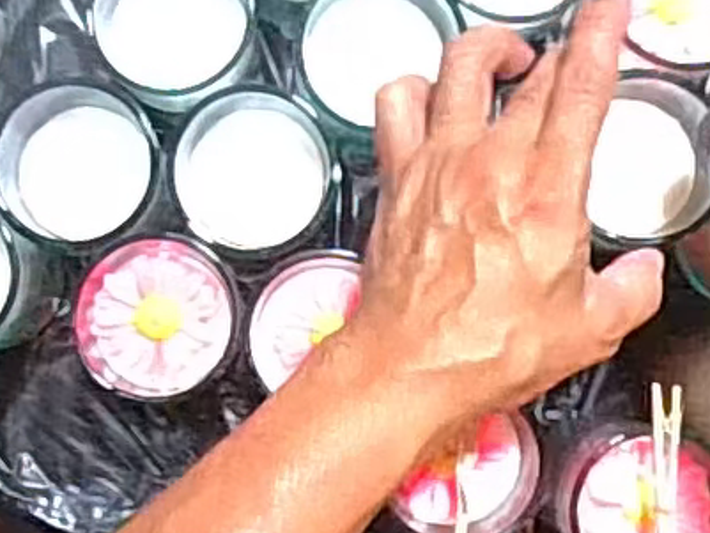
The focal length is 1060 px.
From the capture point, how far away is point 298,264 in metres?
0.440

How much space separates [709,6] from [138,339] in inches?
11.28

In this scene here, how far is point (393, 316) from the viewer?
1.237 feet

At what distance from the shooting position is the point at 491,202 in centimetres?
37.1

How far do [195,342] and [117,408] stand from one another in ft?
0.261

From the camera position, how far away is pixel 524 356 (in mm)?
372

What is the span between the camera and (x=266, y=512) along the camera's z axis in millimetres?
344

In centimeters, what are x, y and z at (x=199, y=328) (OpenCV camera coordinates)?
(-6.9, 2.7, 46.2)

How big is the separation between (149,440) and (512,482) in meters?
0.178

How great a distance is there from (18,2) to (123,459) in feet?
0.789

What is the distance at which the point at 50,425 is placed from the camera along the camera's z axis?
0.516 m

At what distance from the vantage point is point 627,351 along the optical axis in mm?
535

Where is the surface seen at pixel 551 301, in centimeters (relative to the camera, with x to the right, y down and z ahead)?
(6.7, 1.2, 37.2)

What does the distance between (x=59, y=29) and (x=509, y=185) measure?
272 mm

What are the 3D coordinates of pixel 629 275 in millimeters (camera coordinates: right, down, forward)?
(103, 4, 413)

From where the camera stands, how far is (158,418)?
515 mm

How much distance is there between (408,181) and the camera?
39.5cm

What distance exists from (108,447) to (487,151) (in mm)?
253
